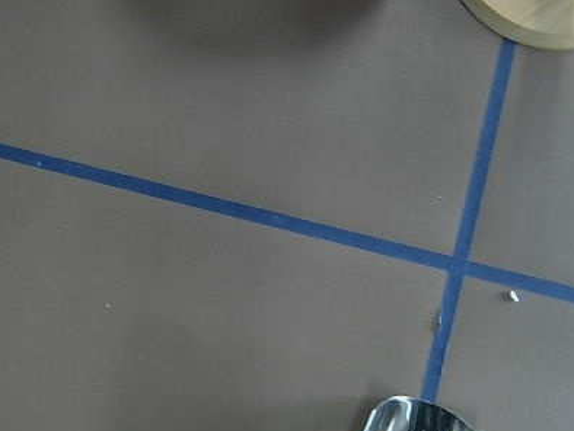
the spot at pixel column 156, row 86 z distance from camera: 46.7 centimeters
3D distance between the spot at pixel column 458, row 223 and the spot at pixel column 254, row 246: 13.6 centimeters
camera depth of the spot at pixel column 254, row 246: 44.7 centimeters
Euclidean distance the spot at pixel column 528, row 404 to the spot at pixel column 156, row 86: 32.3 centimeters
